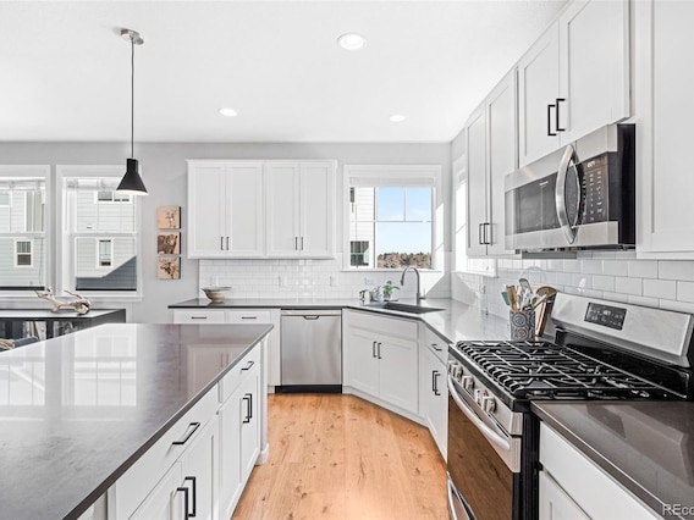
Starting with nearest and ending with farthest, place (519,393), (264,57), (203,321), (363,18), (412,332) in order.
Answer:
(519,393)
(363,18)
(264,57)
(412,332)
(203,321)

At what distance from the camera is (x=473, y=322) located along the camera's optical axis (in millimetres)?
3020

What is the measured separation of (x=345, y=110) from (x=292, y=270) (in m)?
1.81

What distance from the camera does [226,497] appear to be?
195cm

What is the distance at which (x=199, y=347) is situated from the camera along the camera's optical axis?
6.90ft

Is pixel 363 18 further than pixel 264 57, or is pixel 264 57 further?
pixel 264 57

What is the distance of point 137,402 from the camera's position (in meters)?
1.31

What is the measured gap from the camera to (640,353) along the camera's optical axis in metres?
1.51

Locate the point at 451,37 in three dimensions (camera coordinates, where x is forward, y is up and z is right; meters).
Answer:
(2.46, 1.25, 0.58)

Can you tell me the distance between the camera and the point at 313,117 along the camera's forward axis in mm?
3893

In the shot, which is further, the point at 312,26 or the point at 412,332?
the point at 412,332

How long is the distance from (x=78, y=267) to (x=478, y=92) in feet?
14.5

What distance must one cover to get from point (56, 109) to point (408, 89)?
2930 mm

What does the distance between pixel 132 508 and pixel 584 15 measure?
80.1 inches

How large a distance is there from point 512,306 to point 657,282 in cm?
76

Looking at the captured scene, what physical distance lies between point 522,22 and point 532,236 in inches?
48.0

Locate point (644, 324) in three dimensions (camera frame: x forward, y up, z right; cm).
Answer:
(153, -22, 104)

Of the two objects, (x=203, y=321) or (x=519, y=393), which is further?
(x=203, y=321)

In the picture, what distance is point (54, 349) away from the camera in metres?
1.99

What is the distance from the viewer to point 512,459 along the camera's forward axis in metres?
1.34

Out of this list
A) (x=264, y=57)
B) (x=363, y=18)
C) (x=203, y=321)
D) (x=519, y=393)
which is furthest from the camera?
(x=203, y=321)

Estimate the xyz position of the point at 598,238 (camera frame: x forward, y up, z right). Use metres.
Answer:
(1.36, 0.07, 0.78)

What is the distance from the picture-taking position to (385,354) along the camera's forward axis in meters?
3.72
